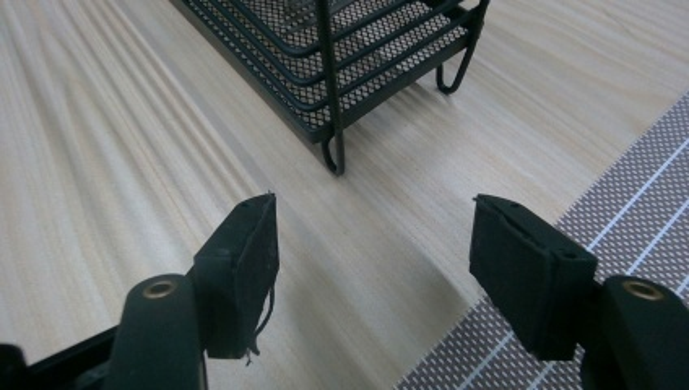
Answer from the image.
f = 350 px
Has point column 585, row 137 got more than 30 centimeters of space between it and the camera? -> no
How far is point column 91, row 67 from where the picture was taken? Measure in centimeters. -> 17.4 centimeters
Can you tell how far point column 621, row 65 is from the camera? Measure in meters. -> 0.159 meters
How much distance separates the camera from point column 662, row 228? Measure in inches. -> 4.8 inches
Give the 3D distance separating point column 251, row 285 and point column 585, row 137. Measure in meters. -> 0.142 meters
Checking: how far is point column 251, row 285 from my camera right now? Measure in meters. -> 0.072 meters
